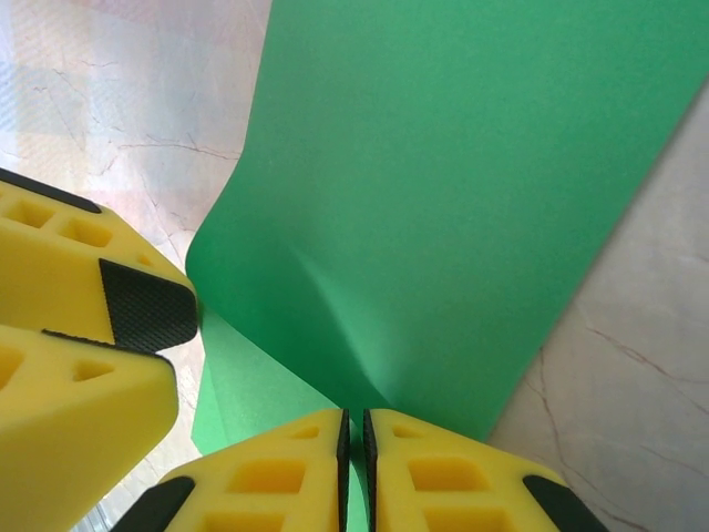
the spot at (52, 77) vs the spot at (309, 476) nearer camera: spot at (309, 476)
the spot at (52, 77) to the spot at (309, 476) straight line (cm): 26.8
the spot at (564, 204) depth from viewpoint (cm): 6.9
the spot at (86, 351) camera range (cm): 7.2
sensor-to-spot at (543, 259) distance (cm): 7.3
the spot at (429, 58) distance from viewpoint (cm): 8.2
the spot at (173, 337) camera distance (cm): 10.8
